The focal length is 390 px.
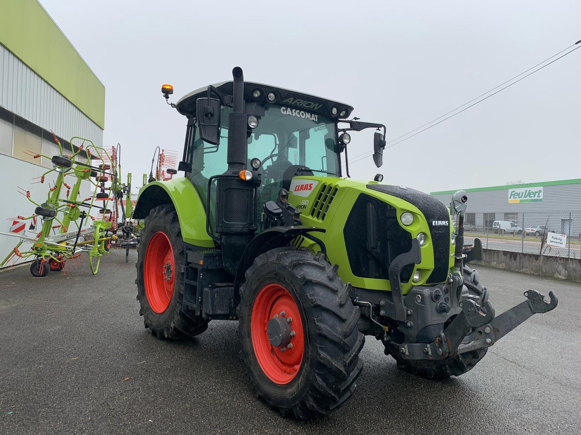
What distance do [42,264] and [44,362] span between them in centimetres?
556

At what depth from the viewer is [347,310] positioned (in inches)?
97.3

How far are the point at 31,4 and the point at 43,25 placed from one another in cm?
90

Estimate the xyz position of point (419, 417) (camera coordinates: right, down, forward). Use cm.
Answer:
(91, 141, 273)

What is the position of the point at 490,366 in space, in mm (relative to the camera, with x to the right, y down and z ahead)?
(1978, 1476, 3844)

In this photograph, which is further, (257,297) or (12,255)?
(12,255)

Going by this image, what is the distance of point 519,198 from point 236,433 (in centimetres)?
3266

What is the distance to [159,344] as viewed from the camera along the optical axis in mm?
4086

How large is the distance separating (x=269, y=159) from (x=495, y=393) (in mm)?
2794

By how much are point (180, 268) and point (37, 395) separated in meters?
1.50

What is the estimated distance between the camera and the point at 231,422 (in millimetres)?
2553

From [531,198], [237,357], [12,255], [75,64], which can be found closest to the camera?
[237,357]

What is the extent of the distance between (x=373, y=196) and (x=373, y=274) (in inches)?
22.8

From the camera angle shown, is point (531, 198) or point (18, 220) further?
point (531, 198)

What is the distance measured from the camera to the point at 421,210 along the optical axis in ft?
9.25

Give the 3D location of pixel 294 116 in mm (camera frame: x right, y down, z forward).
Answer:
(41, -1000, 3850)

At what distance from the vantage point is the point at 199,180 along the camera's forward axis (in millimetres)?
4176

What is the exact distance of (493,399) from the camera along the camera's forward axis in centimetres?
307

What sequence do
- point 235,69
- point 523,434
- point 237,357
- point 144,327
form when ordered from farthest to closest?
point 144,327 → point 237,357 → point 235,69 → point 523,434

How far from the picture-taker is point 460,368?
3.19 meters

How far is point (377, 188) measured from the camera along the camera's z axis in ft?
9.86

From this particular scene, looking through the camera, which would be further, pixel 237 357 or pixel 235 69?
pixel 237 357

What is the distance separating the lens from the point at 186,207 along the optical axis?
12.9ft
